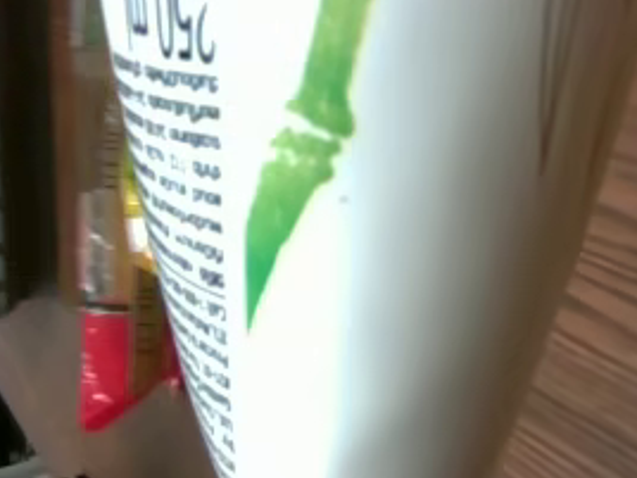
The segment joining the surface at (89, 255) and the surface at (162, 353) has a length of 67 mm.
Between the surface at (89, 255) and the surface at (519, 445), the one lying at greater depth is the surface at (89, 255).
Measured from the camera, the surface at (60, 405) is 689 mm away.
